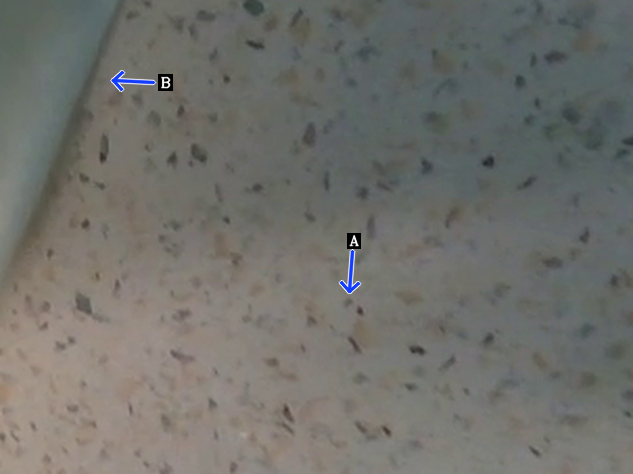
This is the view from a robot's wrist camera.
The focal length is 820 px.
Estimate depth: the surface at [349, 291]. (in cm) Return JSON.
{"estimate_cm": 13.3}
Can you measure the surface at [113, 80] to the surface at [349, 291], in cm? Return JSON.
{"estimate_cm": 5.4}
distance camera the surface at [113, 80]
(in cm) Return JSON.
{"estimate_cm": 14.1}
